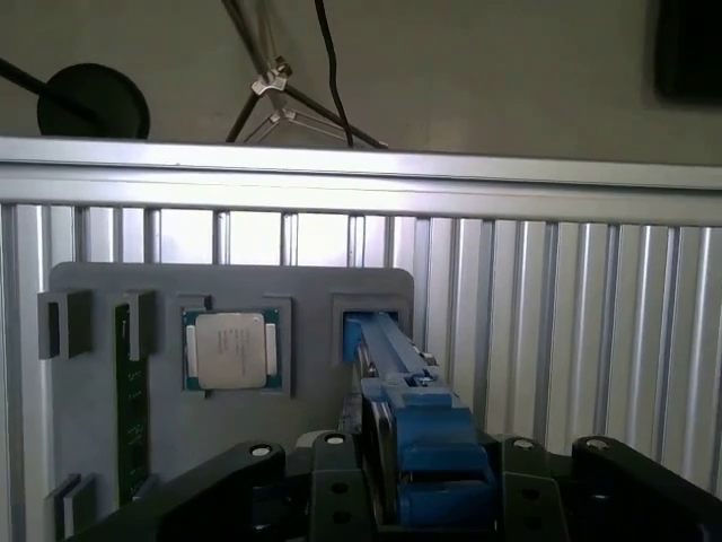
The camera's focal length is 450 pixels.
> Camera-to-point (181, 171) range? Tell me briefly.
Somewhere near 263 millimeters.
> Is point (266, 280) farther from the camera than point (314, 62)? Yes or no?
no
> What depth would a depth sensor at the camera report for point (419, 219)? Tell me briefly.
Its depth is about 275 millimeters.
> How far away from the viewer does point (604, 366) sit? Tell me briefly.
About 284 millimeters from the camera.
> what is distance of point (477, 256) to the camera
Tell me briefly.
276 millimeters or so.
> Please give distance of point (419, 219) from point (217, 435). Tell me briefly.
Close to 176 millimeters.
